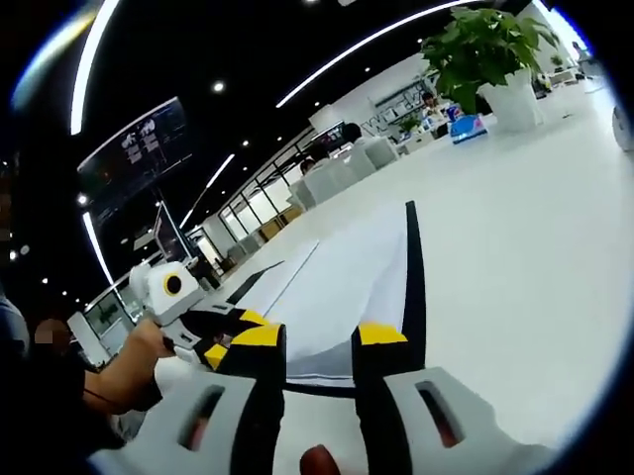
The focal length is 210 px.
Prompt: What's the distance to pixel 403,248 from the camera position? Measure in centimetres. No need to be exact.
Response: 22 centimetres

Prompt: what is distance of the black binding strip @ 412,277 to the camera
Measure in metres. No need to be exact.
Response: 0.17 metres

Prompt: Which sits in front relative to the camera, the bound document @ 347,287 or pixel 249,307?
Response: the bound document @ 347,287

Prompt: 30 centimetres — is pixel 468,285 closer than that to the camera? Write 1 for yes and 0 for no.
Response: 1

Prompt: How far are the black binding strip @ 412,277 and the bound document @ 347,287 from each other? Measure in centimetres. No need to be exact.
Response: 7 centimetres

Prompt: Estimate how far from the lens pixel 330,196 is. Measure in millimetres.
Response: 1391 millimetres

